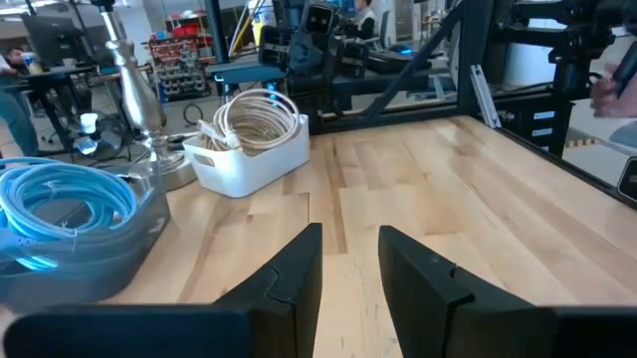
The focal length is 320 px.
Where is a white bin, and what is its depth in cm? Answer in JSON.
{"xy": [233, 173], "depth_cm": 45.9}
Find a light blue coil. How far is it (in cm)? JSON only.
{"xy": [47, 182], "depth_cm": 38.2}
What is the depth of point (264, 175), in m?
0.483
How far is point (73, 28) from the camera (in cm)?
332.4
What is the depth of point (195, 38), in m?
3.591
